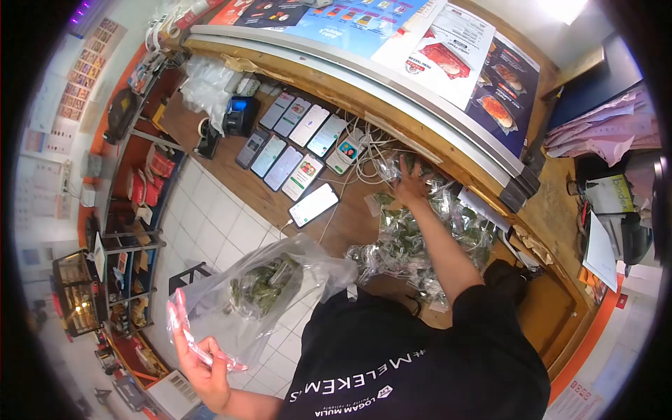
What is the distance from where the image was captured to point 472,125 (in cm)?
25.4

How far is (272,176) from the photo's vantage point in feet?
2.393

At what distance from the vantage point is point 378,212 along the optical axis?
679 mm

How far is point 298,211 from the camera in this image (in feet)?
8.534

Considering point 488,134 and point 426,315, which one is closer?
point 488,134

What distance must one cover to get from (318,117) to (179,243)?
6.972 ft

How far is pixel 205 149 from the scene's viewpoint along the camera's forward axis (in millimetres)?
744

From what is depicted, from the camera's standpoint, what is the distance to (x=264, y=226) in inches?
64.08

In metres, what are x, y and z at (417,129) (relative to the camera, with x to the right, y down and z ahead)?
(0.110, -0.120, 0.285)

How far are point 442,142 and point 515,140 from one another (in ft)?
0.493

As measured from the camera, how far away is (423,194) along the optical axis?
54.7 centimetres

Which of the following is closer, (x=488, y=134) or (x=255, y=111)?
(x=488, y=134)

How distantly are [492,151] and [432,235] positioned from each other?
23.7 cm

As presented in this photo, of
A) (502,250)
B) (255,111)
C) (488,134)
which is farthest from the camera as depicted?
(255,111)

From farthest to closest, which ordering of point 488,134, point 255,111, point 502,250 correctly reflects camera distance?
point 255,111
point 502,250
point 488,134

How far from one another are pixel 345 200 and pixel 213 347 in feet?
1.849

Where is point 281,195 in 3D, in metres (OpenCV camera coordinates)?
(-0.215, -0.054, 0.732)

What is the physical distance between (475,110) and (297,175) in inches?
22.71

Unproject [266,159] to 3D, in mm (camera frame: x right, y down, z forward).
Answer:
(-280, -188, 735)

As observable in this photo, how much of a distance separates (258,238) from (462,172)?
1.623 m

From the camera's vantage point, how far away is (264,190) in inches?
28.96

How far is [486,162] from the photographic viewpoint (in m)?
0.265
